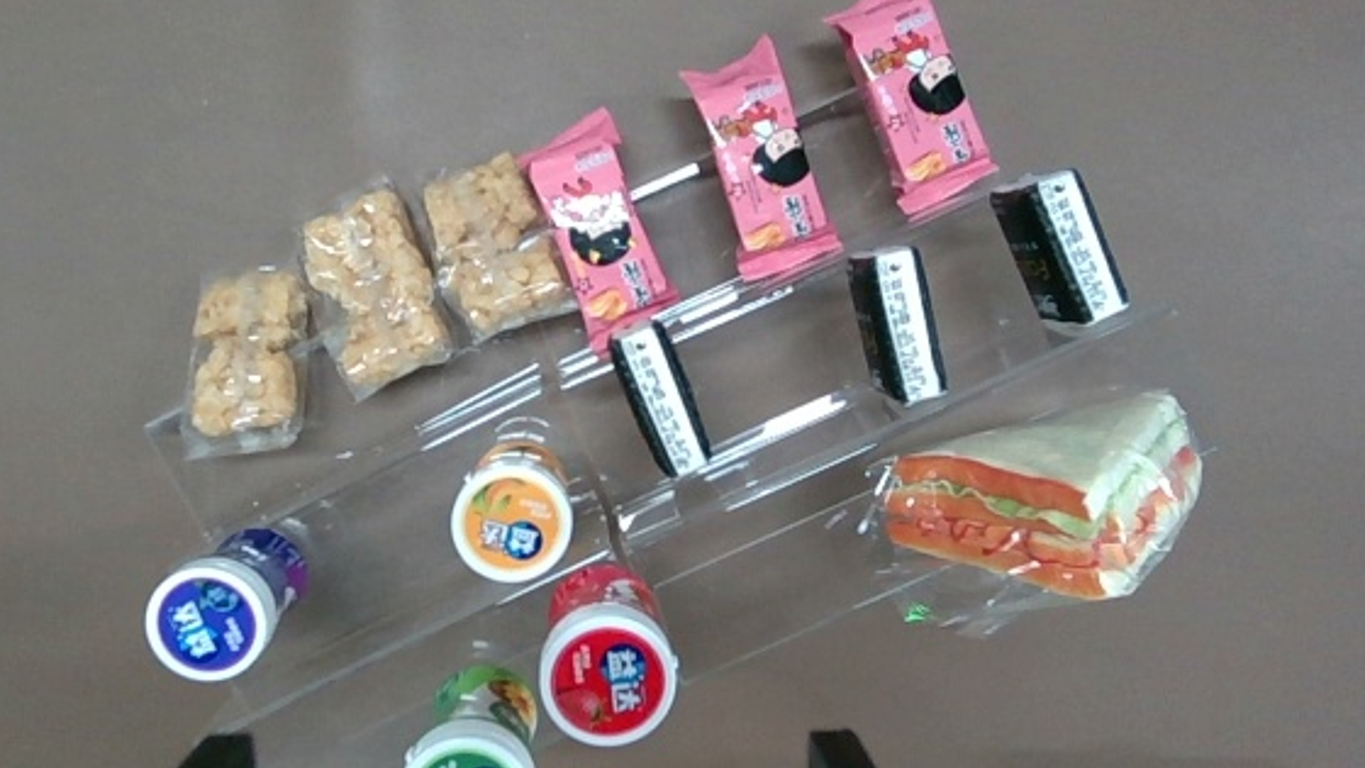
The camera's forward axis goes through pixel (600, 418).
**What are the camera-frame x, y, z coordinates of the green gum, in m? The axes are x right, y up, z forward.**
(-0.052, -0.139, 0.375)

